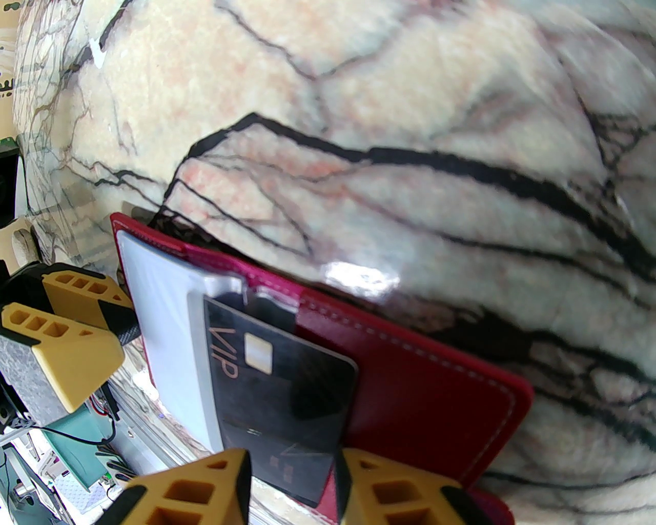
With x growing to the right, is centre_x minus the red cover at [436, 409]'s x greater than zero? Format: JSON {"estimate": "no"}
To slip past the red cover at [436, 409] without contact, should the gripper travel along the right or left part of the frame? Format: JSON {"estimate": "left"}
